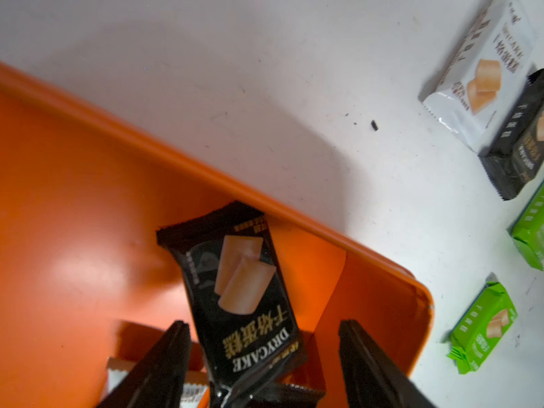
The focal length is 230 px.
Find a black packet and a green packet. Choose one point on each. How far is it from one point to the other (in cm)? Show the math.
Black packet: pixel (252, 342), depth ≈ 10.5 cm
Green packet: pixel (488, 319), depth ≈ 20.5 cm
Offset across the image ≈ 20.9 cm
Depth offset = 20.5 - 10.5 = 10.0 cm
Distance = √(offset across the image² + depth offset²) = √(20.9² + 10.0²) = 23.2 cm
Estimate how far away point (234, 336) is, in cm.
10.3
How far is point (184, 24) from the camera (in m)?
0.094
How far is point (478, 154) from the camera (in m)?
0.173
